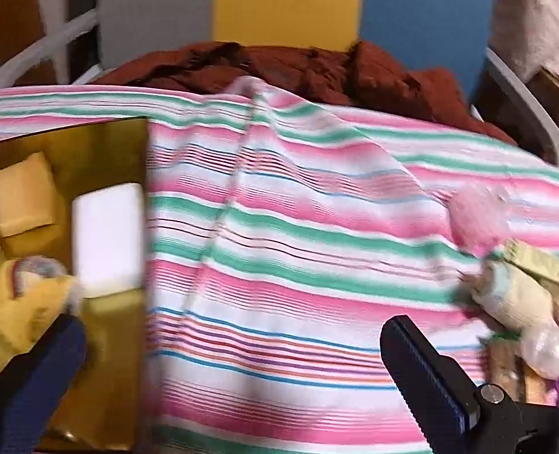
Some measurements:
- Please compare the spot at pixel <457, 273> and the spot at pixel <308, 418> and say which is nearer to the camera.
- The spot at pixel <308, 418>
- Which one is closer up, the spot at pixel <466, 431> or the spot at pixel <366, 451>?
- The spot at pixel <466, 431>
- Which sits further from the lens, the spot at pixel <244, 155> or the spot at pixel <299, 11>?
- The spot at pixel <299, 11>
